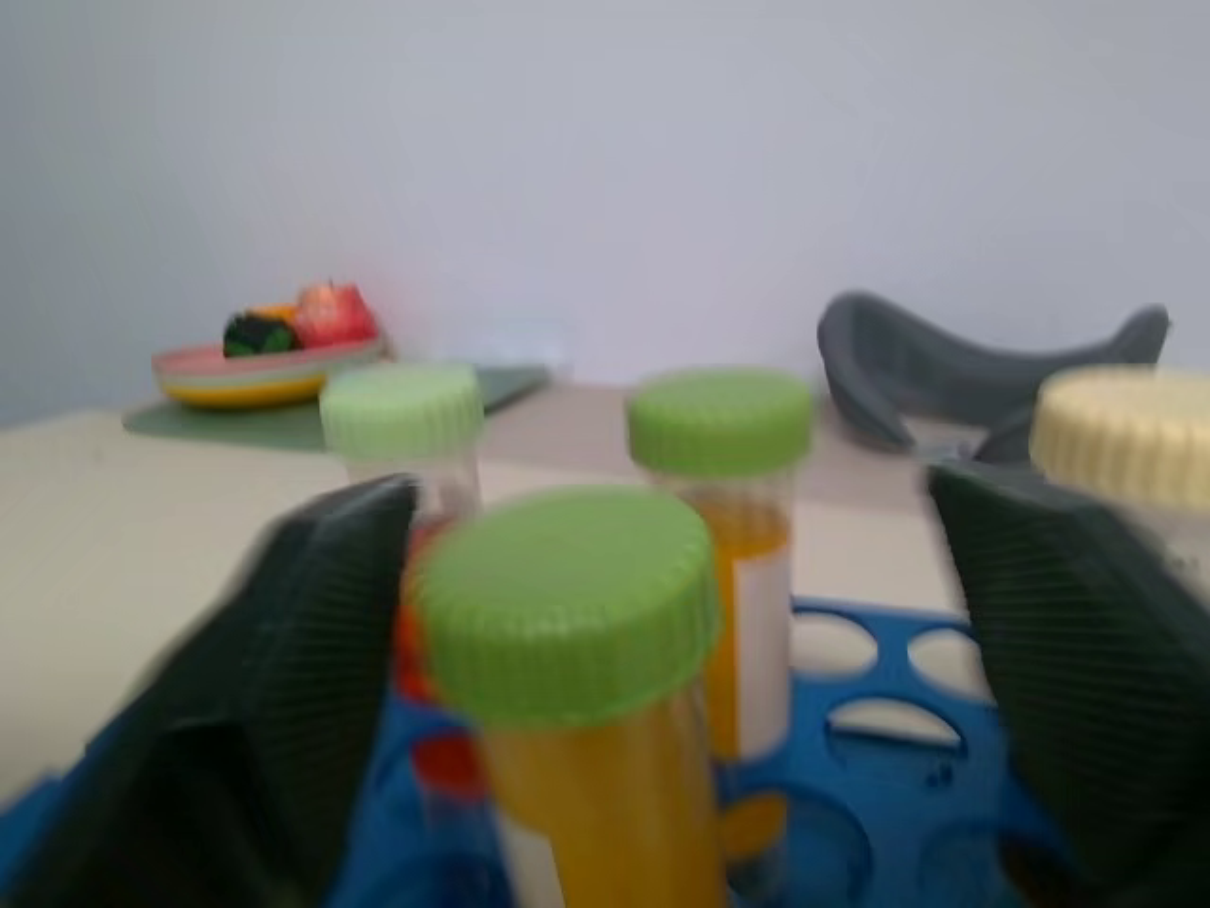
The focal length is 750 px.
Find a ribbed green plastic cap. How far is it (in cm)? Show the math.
Position in the image: (570, 606)
Edge pixels: (424, 627), (712, 590)
Size in the image = sqrt((712 - 424)^2 + (627 - 590)^2) = 290 px
Physical size: about 3.4 cm
Depth = focal length * physical size / size in the image = 750 * 3.4 / 290 = 8.8 cm
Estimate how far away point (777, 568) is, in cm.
15.3
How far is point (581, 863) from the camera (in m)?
0.10
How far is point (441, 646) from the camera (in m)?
0.09
